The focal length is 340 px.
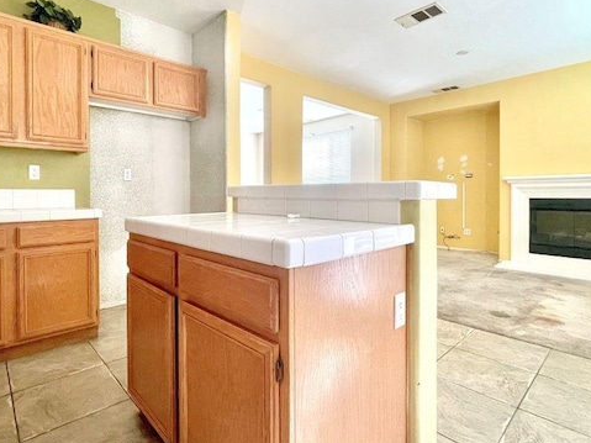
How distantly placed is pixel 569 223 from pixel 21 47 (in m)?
6.01

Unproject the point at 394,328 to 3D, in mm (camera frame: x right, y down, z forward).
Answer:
(319, 349, 1126)

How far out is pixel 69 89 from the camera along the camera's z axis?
234 cm

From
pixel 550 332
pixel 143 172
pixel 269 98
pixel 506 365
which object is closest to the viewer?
pixel 506 365

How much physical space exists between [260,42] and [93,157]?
2.14 m

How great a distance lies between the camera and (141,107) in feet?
9.09

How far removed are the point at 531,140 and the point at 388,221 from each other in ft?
15.8

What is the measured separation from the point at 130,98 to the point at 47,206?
107cm

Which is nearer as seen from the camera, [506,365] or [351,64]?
[506,365]

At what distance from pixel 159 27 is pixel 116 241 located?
2.01 metres

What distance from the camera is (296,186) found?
159cm

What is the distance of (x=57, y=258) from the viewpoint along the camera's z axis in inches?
85.0

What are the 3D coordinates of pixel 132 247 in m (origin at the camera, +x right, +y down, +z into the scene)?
(-0.72, 0.11, 1.44)

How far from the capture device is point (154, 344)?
130cm

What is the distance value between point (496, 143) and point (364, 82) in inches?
96.7

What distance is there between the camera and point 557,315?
295cm

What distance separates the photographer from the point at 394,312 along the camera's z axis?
3.68 ft

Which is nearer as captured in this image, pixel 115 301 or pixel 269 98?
pixel 115 301

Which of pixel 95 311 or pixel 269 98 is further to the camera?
pixel 269 98

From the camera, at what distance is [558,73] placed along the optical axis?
15.0ft

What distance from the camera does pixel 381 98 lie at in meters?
5.96

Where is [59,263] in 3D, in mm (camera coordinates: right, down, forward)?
(-1572, 277, 2169)

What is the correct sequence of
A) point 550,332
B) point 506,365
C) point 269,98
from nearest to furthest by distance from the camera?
1. point 506,365
2. point 550,332
3. point 269,98
